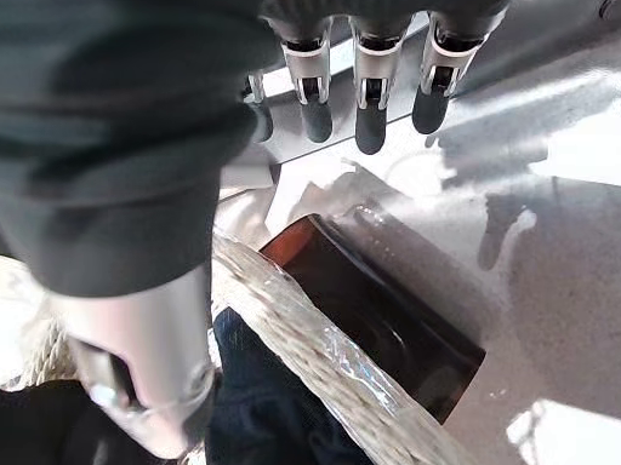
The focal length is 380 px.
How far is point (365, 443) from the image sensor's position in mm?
147

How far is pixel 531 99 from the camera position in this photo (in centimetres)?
45.7

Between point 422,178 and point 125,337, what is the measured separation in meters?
0.524

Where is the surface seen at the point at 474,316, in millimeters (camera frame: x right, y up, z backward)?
(217, -112, -502)

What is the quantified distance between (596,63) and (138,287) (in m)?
0.531

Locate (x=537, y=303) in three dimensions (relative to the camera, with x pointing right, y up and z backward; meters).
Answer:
(0.276, -0.086, -0.459)

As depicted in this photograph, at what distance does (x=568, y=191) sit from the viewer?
0.438 m

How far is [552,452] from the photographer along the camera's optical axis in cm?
45.5

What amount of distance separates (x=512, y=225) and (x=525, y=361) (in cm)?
16.9

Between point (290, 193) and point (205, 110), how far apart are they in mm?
651

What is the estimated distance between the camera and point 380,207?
0.586m

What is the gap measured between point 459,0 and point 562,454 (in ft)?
1.833

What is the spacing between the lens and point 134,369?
0.226 feet

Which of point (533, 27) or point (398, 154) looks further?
point (398, 154)

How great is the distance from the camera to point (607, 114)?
0.414m

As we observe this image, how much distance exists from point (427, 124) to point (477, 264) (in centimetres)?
38.5

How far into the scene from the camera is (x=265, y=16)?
0.067 metres

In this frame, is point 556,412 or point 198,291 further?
point 556,412

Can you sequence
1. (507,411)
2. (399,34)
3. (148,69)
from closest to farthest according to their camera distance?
(148,69) < (399,34) < (507,411)

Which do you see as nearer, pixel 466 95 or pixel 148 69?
pixel 148 69

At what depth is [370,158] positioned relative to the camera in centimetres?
59.5

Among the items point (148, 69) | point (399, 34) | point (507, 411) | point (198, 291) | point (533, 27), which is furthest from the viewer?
point (507, 411)

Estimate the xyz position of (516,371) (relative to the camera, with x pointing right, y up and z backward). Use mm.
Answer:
(258, -174, -475)
